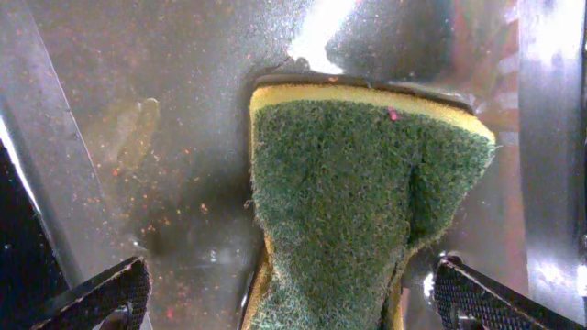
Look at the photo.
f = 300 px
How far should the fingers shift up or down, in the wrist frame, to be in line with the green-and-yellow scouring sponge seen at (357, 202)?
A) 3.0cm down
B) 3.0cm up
B
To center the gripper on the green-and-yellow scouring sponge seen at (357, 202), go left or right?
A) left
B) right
B
